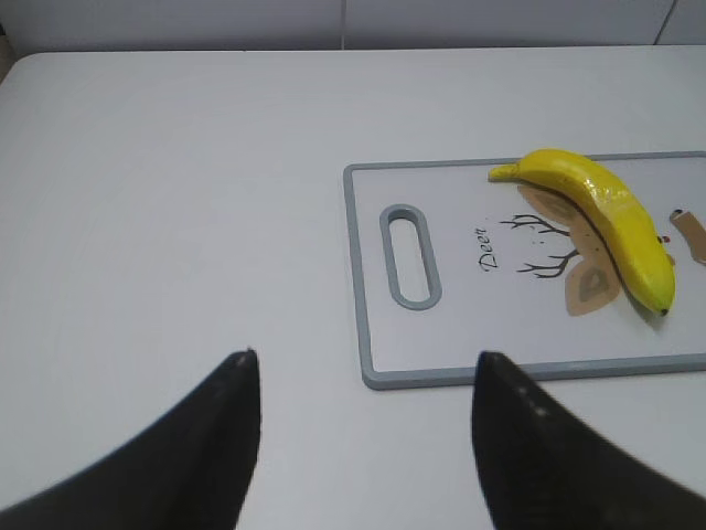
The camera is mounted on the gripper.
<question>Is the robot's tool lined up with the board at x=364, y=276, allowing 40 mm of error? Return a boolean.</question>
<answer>false</answer>
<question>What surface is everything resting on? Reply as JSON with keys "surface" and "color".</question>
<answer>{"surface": "flat tabletop", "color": "white"}</answer>
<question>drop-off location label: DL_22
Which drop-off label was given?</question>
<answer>The drop-off label is DL_22.</answer>
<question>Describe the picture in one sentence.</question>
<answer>A dark two-fingered gripper is over a white surface, facing a grey-rimmed board with a deer drawing and a banana lying on it.</answer>
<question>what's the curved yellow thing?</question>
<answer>a banana, possibly a toy</answer>
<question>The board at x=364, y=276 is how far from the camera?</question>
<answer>Close to 433 mm.</answer>
